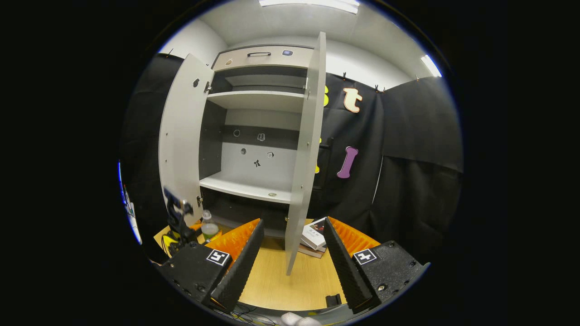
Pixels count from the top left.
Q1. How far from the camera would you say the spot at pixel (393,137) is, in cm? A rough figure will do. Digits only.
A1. 87

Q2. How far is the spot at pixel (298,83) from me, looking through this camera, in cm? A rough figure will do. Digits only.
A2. 56

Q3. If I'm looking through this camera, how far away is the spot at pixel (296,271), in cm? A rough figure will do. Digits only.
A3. 43

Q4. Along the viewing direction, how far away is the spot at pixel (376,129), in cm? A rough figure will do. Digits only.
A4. 97

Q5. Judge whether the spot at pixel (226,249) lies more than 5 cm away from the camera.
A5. Yes

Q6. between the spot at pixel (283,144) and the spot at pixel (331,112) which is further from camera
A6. spot at pixel (331,112)

